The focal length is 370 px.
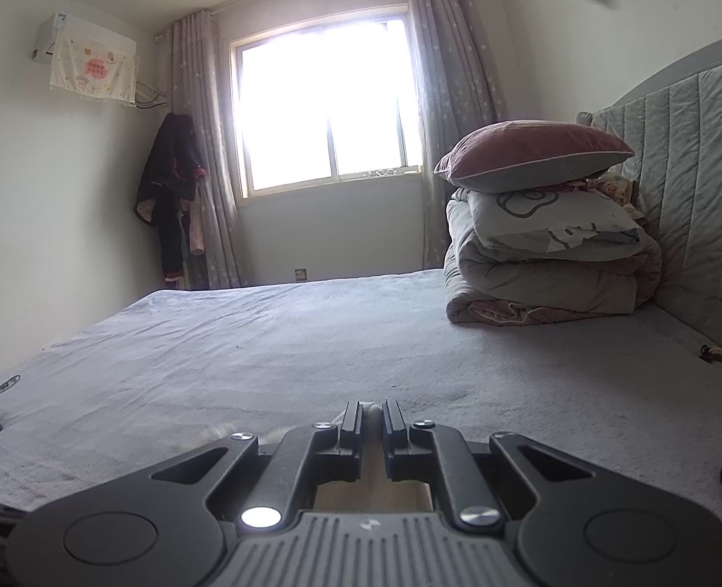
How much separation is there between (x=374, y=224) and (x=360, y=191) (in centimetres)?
24.7

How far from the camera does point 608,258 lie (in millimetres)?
678

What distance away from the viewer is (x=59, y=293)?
1.622m

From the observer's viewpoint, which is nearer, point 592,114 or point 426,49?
point 592,114

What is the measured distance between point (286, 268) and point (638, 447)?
2559 mm

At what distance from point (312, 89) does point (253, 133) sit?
559 mm

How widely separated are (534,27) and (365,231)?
177.8 cm

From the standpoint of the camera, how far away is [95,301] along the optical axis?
1.912 metres

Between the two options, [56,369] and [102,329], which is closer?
[56,369]

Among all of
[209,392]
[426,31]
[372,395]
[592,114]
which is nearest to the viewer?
[372,395]

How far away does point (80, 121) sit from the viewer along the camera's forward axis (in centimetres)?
166.1

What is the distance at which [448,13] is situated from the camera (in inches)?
77.06

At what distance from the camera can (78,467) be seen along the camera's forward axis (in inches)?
15.42

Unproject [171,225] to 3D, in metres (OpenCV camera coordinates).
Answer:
(-1.349, -0.499, 2.377)

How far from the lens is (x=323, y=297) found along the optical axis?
1.274m

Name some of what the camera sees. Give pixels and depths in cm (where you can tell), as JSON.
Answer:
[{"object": "maroon pillow", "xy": [535, 153], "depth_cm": 64.6}, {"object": "quilted grey headboard", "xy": [714, 199]}]

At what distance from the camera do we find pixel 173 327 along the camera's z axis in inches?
45.10

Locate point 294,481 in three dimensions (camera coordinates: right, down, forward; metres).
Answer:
(-0.013, 0.037, 0.065)
